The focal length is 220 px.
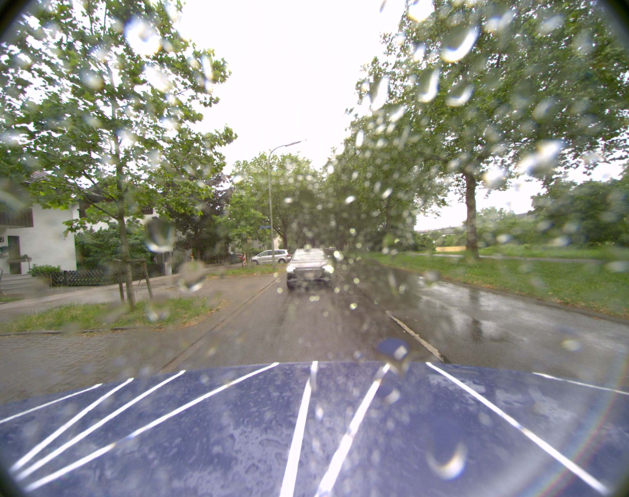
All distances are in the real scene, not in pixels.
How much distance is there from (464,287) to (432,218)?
913 inches

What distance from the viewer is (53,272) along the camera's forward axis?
1236cm

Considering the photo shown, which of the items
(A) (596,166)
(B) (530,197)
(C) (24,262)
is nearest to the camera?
(A) (596,166)

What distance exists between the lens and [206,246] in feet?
73.7

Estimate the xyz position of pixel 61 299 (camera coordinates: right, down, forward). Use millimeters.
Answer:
(-10532, 1986, 9130)

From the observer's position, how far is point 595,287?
611cm

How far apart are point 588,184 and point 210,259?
3916cm

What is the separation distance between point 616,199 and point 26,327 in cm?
3548

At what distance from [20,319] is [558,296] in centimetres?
1450

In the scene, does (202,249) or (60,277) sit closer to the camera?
(60,277)

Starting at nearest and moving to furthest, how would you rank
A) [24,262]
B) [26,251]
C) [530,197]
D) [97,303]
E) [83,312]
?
[83,312] → [97,303] → [24,262] → [26,251] → [530,197]

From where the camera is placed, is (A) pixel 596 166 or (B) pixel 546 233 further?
(B) pixel 546 233

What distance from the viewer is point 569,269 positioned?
8.71 metres

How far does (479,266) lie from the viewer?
1143 centimetres

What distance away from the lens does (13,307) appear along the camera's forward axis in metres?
7.91

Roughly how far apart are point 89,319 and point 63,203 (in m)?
2.80

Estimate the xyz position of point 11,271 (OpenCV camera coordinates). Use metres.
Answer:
(-16.24, 1.08, 11.78)

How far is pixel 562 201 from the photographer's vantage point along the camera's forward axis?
916 inches

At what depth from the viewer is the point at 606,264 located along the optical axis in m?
9.77

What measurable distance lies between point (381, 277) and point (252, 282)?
6.90 m

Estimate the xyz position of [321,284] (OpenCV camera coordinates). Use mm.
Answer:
(224, 1322, 8627)

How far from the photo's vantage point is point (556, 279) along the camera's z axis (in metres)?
7.30
